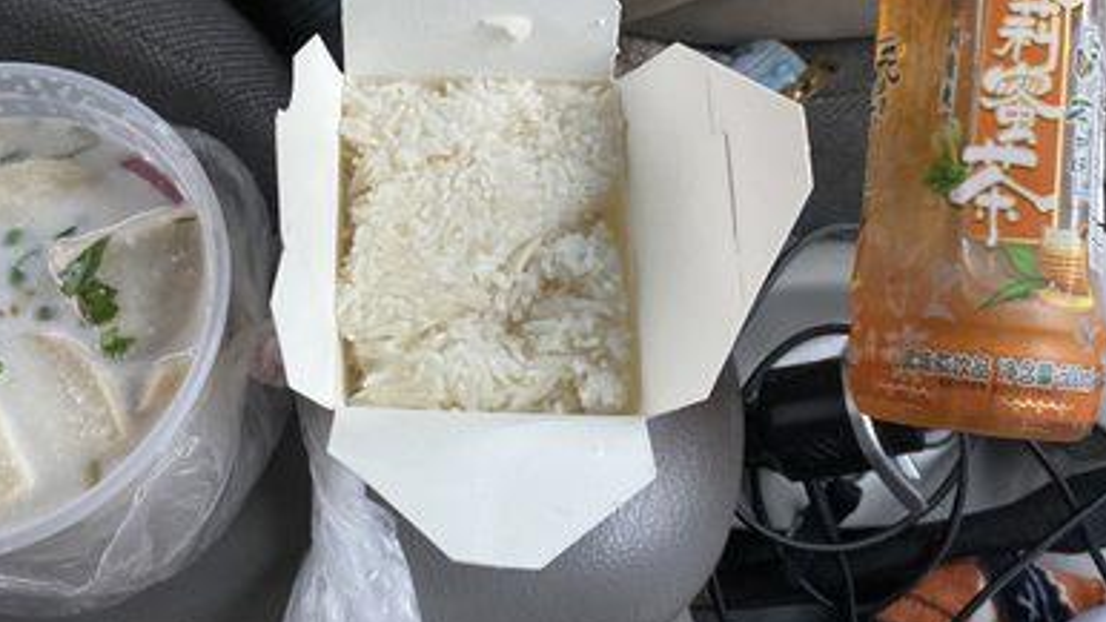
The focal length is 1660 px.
Question: How about the cilantro garnish near 95,296, does it exceed 3 centimetres across?
Answer: No.

Question: What is the Euclidean distance between the cilantro garnish near 95,296 and the white takeout box near 674,227? Use centimetres.
Answer: 16.9 centimetres.

Question: Need to know how long the cilantro garnish near 95,296 is before moving on. Use centimetres.
Answer: 3.1 centimetres.

